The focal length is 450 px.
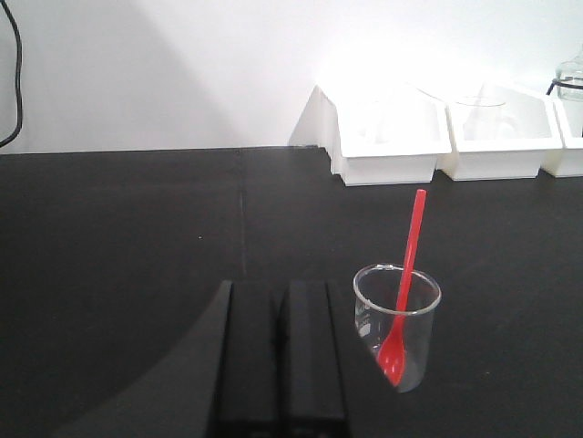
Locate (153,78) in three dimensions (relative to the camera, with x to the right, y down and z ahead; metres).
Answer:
(-0.213, -0.200, 0.753)

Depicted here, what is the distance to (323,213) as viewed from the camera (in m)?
0.567

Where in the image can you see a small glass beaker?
(416, 350)

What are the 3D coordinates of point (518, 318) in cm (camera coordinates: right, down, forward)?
(20.0, 10.1, 38.4)

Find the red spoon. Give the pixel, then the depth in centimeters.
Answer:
(407, 273), 31.6 centimeters

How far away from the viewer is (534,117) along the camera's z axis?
66.7cm

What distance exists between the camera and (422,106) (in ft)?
2.219

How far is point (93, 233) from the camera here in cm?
51.8

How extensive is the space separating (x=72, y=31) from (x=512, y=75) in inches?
29.62

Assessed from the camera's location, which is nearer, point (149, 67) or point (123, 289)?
point (123, 289)

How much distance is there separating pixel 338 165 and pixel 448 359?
1.171ft

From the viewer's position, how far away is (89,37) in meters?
0.718

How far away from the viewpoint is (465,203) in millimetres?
592

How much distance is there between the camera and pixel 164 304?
397 millimetres

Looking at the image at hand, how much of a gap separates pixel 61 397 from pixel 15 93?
0.601 metres

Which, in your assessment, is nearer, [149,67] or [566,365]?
[566,365]

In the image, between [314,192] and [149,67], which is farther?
[149,67]

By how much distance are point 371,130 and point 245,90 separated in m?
0.228

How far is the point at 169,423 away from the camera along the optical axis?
0.207 feet
